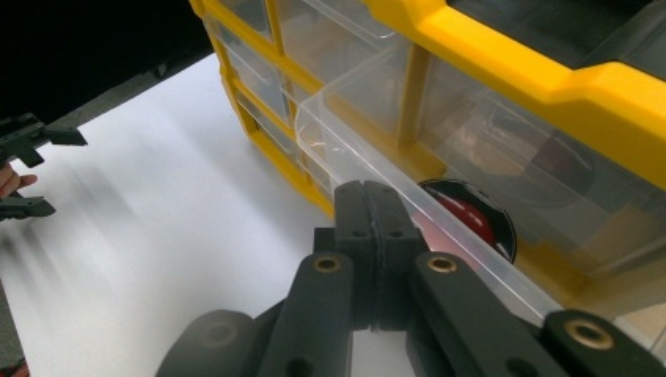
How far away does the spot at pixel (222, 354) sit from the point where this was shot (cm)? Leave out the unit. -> 5.1
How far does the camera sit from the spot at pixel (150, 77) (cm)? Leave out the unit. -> 158.3
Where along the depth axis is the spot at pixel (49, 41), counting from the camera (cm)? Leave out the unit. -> 121.1
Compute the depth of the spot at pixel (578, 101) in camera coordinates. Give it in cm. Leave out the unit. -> 9.5
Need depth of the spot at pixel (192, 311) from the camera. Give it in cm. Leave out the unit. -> 37.7
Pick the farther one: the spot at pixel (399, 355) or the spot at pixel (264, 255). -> spot at pixel (264, 255)
